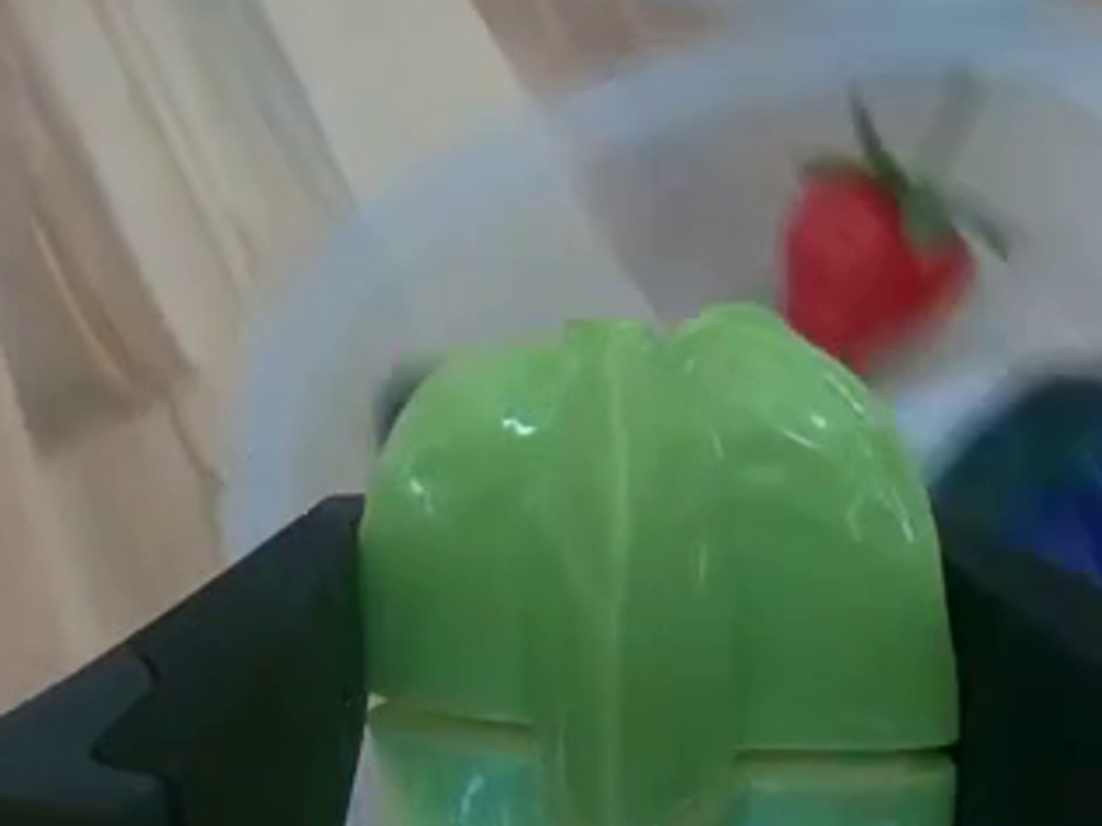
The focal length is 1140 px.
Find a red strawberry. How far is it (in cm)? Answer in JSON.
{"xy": [879, 264], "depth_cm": 18.8}
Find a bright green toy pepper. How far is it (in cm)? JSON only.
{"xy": [655, 600], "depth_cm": 8.0}
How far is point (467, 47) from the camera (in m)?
0.258
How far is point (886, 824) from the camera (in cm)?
8.2
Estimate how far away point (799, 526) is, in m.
0.082
